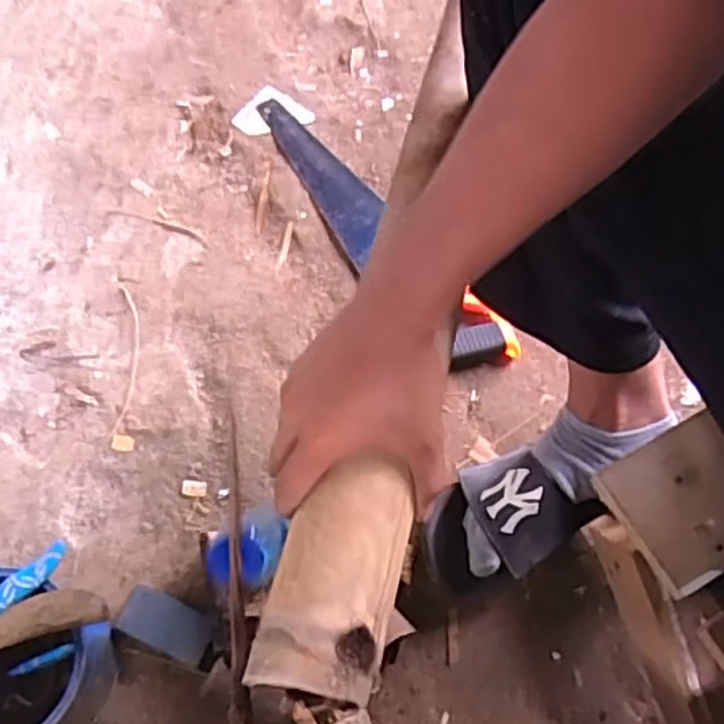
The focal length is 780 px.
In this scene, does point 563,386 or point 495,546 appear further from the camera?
point 563,386

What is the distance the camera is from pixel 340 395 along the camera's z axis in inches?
16.93

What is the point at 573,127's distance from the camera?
0.37 metres

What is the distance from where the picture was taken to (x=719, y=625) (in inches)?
19.71

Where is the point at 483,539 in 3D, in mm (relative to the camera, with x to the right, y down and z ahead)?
(113, 165, 706)

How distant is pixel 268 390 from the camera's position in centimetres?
86.0

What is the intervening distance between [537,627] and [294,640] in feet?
1.36

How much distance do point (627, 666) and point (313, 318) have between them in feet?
1.62

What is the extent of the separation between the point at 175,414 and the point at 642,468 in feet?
1.68

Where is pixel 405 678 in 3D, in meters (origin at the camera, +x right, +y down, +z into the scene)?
(0.042, 0.309, 0.734)

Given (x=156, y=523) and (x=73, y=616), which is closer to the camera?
(x=73, y=616)

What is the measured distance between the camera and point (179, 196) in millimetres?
973

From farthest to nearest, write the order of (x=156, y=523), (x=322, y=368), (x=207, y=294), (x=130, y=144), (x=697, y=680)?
(x=130, y=144) > (x=207, y=294) > (x=156, y=523) > (x=697, y=680) > (x=322, y=368)

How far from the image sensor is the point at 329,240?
3.061 feet

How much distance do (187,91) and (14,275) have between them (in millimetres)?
324

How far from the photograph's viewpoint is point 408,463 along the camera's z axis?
457 mm

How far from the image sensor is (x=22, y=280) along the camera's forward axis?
94.2 centimetres

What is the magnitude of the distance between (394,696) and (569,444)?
295 mm

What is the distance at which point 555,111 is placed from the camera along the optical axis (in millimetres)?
367

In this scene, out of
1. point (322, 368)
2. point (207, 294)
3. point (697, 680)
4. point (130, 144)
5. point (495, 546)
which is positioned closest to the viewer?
point (322, 368)

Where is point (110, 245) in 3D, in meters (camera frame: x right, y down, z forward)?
(-0.299, -0.137, 0.946)

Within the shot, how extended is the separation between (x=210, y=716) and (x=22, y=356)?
45.8 centimetres

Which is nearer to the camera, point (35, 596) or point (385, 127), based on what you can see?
point (35, 596)
